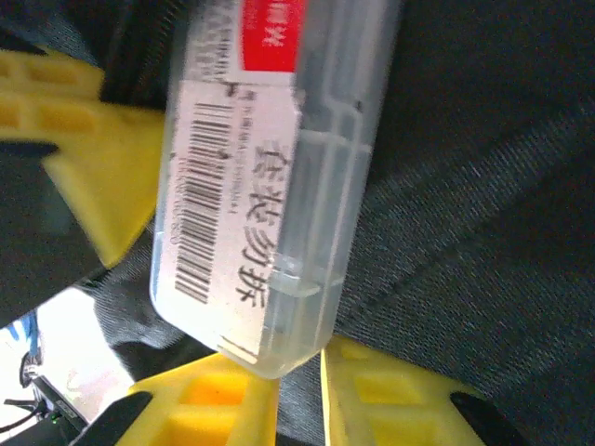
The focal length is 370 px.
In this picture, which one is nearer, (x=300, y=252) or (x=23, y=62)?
(x=300, y=252)

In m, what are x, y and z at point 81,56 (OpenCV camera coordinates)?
(-0.070, -0.054, 0.117)

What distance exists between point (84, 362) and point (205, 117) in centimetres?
39.6

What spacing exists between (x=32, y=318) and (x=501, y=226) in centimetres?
52.7

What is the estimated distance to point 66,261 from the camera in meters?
0.09

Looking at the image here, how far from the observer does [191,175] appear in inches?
3.05

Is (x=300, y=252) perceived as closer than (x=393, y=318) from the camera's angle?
Yes

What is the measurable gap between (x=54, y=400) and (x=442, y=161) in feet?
1.81

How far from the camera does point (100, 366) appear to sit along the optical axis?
34.7 cm

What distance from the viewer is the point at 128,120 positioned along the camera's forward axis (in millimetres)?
90

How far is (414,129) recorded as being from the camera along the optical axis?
0.266ft

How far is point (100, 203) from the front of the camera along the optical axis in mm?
84

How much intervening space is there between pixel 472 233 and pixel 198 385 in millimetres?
65

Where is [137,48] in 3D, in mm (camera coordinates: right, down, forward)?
(-39, -42, 88)

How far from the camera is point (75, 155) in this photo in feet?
0.25

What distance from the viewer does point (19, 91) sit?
83 mm

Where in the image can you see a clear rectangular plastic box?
(280, 167)
